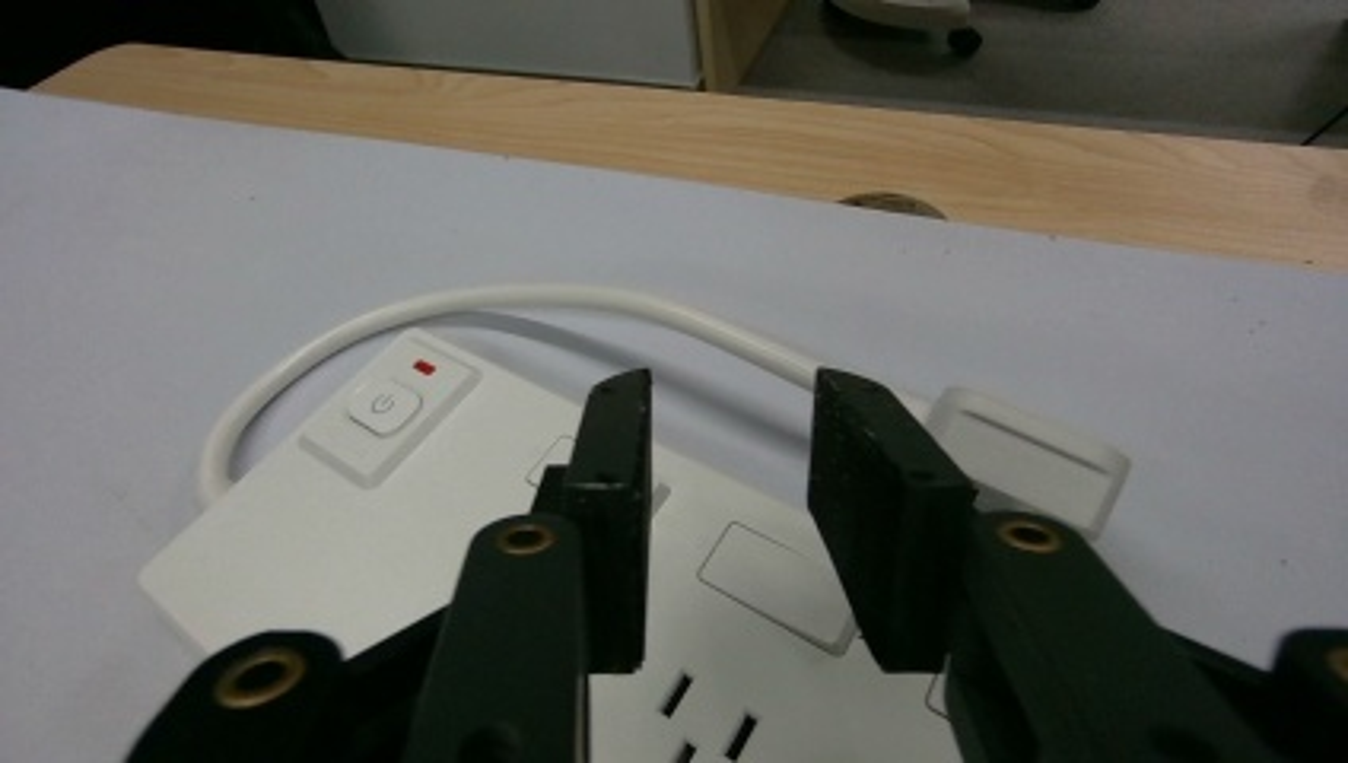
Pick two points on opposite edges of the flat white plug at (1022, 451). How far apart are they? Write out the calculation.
Real span ≈ 1.6 cm
Edge pixels: (1004, 498), (1036, 419)
Apparent span = √((1036 − 1004)² + (498 − 419)²) = 85 px
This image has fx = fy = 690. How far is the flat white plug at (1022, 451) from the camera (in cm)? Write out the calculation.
Distance from the camera = focal length × real span / apparent span = 690 × 1.6 / 85 = 13.0 cm
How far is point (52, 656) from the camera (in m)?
0.164
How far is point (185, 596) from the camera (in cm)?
14.2
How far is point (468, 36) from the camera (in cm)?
148.9
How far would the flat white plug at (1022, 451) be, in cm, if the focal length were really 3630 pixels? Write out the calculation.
Distance from the camera = focal length × real span / apparent span = 3630 × 1.6 / 85 = 68.3 cm
